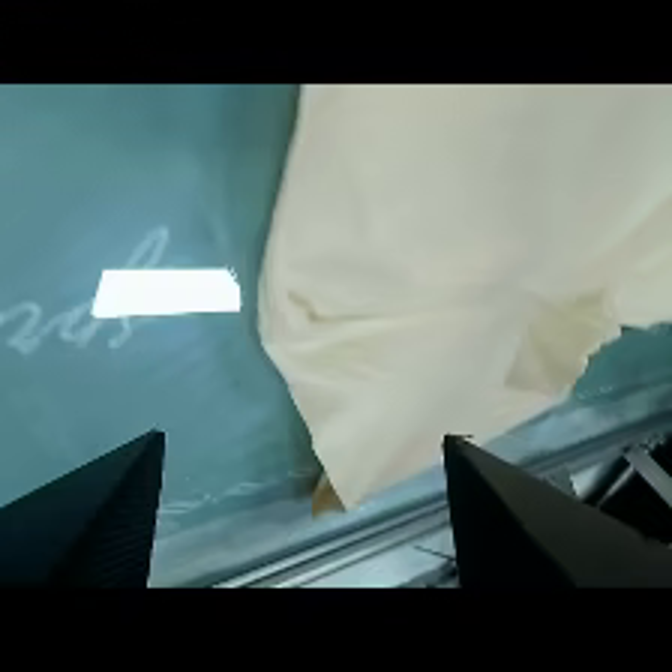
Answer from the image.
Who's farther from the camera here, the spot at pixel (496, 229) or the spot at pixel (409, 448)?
spot at pixel (409, 448)

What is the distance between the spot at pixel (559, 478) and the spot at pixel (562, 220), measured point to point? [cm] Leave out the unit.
29.7

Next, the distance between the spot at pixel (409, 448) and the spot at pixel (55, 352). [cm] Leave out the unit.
23.6

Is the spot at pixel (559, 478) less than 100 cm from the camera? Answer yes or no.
yes

